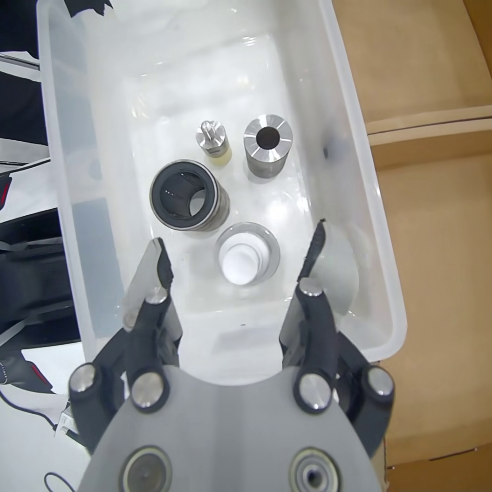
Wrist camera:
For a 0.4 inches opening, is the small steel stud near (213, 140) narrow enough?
No.
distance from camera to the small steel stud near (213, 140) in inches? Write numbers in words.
Seven inches.
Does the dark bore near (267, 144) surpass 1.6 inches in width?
No.
